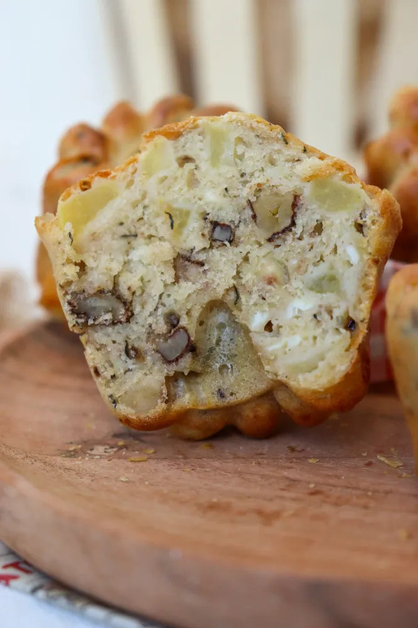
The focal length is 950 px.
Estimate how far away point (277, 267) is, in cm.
18.0
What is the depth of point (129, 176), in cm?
18.1
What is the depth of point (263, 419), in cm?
18.8
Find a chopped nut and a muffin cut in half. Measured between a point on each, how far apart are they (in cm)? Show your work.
Chopped nut: pixel (98, 308), depth ≈ 18.4 cm
Muffin cut in half: pixel (222, 276), depth ≈ 18.1 cm
Offset in the image plane ≈ 2.5 cm
Depth offset = 18.4 - 18.1 = 0.3 cm
Straight-line distance = sqrt(offset in the image plane^2 + depth offset^2) = sqrt(2.5^2 + 0.3^2) = 2.5 cm
